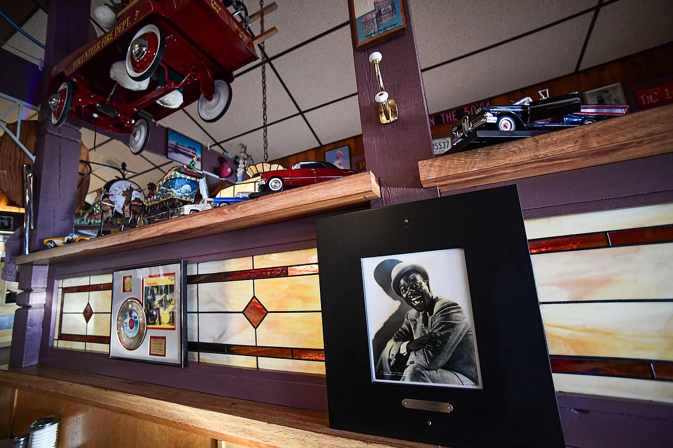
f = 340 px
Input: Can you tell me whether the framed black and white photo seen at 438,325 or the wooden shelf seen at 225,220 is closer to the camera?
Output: the framed black and white photo
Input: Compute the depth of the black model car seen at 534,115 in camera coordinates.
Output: around 0.678 m
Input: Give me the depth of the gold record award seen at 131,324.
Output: around 1.175 m
